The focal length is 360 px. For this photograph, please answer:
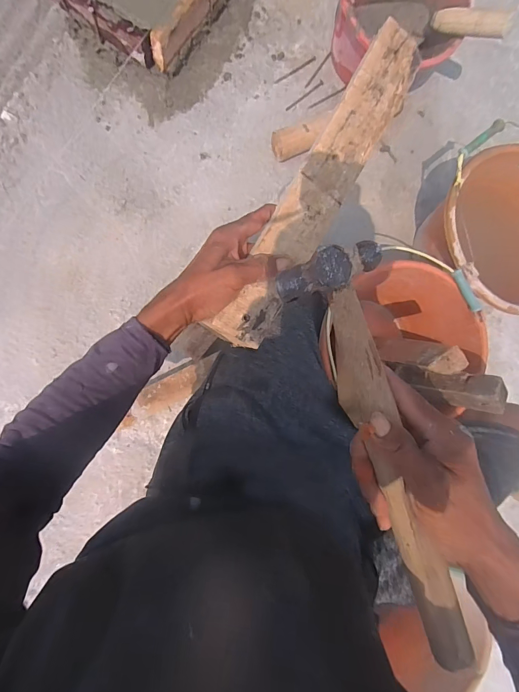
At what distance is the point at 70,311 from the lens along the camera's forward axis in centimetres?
70.9

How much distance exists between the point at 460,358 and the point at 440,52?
2.378 feet

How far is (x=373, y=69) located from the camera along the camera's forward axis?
0.37 meters

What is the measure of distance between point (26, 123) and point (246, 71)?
44.3 cm

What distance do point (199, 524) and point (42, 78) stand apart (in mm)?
840

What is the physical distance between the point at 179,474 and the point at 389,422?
10.05 inches

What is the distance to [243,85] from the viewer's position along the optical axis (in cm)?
74.6

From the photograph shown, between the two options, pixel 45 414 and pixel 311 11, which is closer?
pixel 45 414

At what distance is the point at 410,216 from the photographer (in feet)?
2.69

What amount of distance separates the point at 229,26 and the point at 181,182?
12.34 inches

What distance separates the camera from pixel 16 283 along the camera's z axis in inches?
27.30

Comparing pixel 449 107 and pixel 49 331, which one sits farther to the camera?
pixel 449 107

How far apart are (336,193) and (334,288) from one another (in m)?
0.17

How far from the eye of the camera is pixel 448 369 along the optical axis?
47.7 centimetres

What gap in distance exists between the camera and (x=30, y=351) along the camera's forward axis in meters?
0.70

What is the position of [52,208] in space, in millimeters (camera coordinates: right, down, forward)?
(-401, -266, 704)

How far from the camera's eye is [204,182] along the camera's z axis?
29.87 inches

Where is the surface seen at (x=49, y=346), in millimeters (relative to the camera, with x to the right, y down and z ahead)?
(-405, 0, 702)

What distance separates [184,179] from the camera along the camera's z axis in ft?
2.45

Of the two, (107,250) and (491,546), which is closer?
(491,546)

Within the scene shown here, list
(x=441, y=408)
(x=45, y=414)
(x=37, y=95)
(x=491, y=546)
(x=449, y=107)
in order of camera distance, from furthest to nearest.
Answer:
(x=449, y=107) > (x=37, y=95) > (x=441, y=408) > (x=45, y=414) > (x=491, y=546)

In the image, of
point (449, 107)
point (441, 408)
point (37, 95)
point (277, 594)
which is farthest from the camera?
point (449, 107)

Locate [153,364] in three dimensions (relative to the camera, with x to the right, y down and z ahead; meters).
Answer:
(-0.107, 0.019, 0.366)
